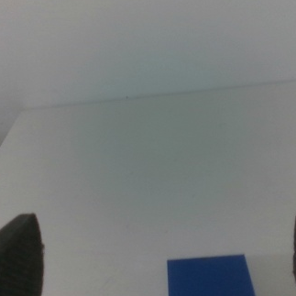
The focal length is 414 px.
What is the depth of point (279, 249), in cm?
34.1
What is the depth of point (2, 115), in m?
0.641
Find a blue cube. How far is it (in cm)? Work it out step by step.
Pixel: (211, 276)
Edges: (168, 276), (249, 276)
Size in the image = 249 - 168 = 81 px
Real size ≈ 5.0 cm
Distance = focal length × real size / size in the image = 414 × 5.0 / 81 = 25.6 cm
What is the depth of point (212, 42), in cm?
58.8
